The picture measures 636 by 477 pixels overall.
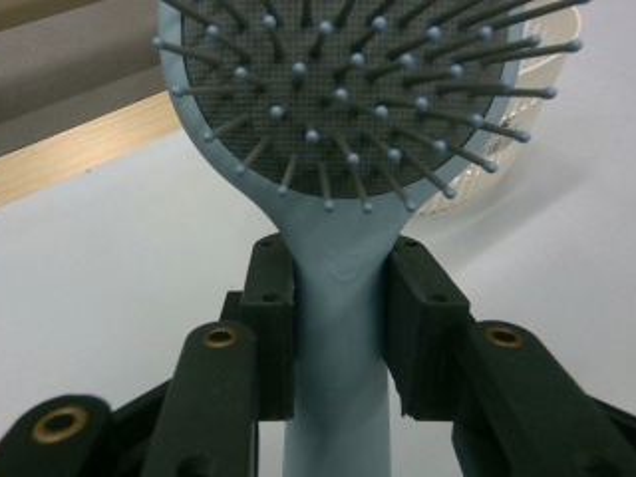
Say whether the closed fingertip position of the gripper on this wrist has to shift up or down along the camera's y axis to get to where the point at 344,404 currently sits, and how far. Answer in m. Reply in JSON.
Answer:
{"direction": "down", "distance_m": 0.029}

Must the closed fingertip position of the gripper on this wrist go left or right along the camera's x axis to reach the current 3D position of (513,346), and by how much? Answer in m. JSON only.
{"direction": "right", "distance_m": 0.026}

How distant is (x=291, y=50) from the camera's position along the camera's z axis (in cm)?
7.6

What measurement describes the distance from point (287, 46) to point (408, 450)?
0.19m

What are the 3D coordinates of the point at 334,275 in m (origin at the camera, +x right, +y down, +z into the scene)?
(0.003, 0.008, 0.090)

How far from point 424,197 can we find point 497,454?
46mm

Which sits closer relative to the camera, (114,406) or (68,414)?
(68,414)

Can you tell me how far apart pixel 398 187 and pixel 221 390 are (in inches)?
1.78

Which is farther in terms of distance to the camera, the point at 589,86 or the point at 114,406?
the point at 589,86

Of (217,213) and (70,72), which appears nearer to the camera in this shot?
(217,213)

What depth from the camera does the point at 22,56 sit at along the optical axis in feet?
5.89

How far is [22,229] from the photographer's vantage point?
294mm

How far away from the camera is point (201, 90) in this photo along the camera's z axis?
77mm

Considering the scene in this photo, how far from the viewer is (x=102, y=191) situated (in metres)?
0.32

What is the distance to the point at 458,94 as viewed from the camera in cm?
8.0

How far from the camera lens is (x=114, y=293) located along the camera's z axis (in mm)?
260

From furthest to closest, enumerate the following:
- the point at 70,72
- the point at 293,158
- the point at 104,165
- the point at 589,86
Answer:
the point at 70,72, the point at 589,86, the point at 104,165, the point at 293,158

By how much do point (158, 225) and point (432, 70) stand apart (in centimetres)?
25.4

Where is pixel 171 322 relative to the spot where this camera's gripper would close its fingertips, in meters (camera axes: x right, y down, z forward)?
(-0.090, 0.042, 0.134)

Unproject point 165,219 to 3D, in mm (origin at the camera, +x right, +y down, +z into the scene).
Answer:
(-107, -13, 297)

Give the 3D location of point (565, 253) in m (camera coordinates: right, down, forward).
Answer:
(0.155, 0.009, 0.277)

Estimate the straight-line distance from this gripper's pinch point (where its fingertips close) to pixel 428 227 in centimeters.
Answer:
19.0

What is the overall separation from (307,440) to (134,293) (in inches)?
7.79

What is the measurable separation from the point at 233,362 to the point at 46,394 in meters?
0.21

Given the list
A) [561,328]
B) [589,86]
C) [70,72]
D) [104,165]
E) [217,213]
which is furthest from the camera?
[70,72]

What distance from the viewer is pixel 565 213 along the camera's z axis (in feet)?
0.97

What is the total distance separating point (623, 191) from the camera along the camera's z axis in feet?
1.01
